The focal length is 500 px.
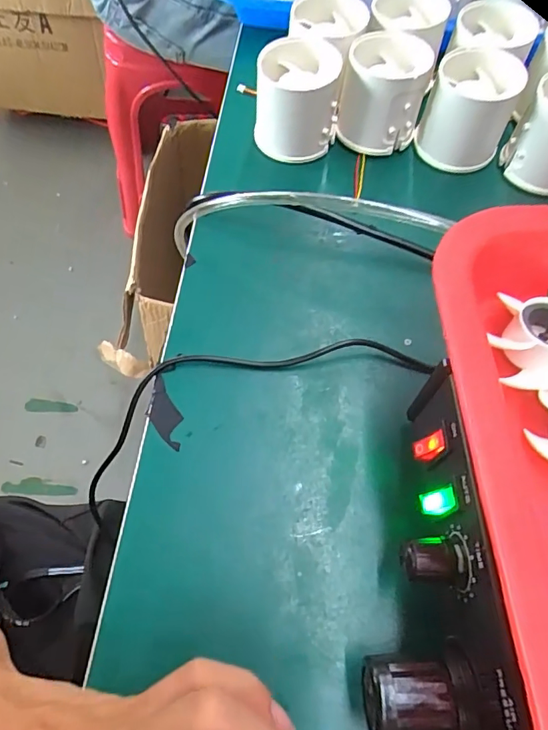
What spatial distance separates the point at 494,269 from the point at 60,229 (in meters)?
1.439

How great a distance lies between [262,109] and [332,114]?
0.147 ft

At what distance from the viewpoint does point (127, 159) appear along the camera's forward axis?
1.093 metres

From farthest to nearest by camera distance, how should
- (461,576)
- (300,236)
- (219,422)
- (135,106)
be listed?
(135,106) > (300,236) > (219,422) > (461,576)

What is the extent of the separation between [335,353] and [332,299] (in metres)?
0.034

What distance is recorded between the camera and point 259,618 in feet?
0.699

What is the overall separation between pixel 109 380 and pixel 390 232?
0.866m

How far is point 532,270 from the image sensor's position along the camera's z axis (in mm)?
194

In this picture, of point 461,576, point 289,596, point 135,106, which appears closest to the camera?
point 461,576

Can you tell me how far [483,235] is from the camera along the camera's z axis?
0.190 m

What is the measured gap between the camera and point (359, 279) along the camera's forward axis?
29.9 cm

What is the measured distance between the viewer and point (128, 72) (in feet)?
2.996

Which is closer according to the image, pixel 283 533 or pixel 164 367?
pixel 283 533

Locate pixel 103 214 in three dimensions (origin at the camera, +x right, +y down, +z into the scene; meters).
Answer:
(-0.476, -0.420, 1.380)

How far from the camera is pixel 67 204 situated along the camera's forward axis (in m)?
1.385

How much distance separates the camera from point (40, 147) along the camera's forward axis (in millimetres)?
1439

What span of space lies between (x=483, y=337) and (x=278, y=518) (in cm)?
12.0

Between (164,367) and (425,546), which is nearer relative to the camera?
(425,546)

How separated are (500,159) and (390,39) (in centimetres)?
10.7

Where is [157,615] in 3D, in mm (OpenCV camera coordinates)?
(-51, 108, 212)

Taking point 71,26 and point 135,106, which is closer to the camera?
point 135,106

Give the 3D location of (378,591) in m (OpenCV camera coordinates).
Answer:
(0.046, 0.099, 0.217)

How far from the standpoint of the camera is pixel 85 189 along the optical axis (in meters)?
1.381
